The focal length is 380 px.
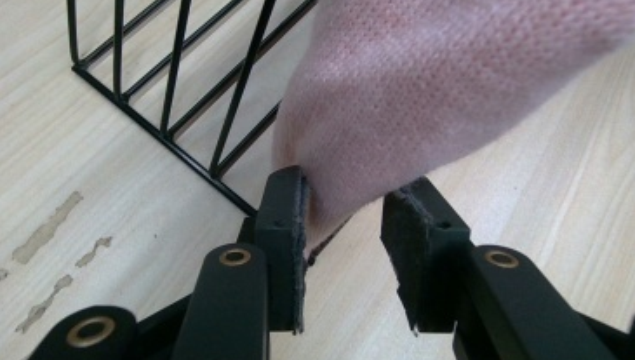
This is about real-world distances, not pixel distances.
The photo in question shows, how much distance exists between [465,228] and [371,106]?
3.1 centimetres

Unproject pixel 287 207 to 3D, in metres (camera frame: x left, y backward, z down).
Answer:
(0.006, -0.078, 0.006)

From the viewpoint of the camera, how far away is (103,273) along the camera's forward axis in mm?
174

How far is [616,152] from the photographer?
0.228 meters

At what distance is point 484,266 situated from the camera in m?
0.069

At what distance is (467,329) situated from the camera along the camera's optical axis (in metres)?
0.072

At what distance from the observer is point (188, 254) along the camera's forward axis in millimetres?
181

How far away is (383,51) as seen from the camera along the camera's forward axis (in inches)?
2.84

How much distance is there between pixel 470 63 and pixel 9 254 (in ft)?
0.679

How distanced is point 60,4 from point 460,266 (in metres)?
0.251

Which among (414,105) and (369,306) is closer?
(414,105)

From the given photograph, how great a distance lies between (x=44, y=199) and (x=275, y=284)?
162mm

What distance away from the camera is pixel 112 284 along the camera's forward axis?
0.173 metres

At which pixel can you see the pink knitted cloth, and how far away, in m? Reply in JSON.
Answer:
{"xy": [454, 70], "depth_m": 0.063}

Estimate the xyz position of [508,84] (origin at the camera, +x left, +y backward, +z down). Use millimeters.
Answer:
(-31, -60, -15)

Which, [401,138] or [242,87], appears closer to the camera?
[401,138]

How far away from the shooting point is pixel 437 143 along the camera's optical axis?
74mm

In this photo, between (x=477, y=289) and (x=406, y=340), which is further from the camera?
(x=406, y=340)
